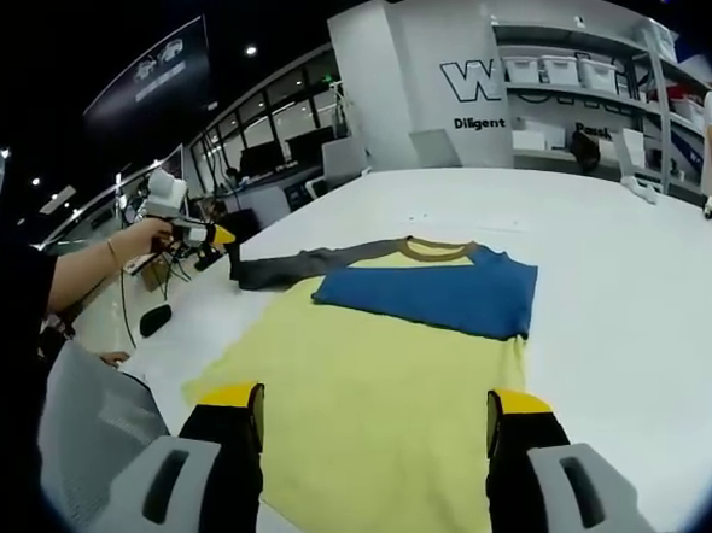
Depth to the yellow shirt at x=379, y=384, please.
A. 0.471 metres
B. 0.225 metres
B
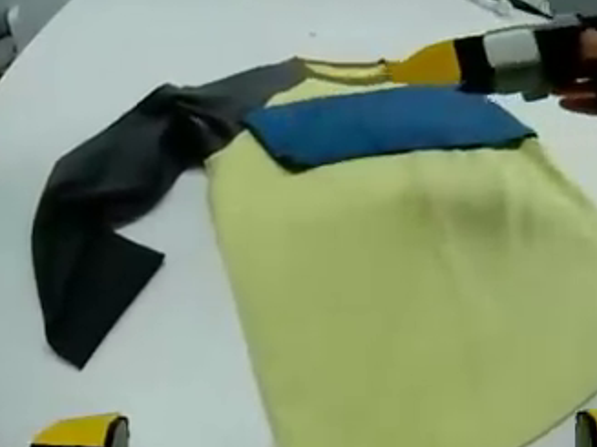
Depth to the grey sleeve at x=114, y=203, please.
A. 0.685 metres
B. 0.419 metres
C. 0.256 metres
C
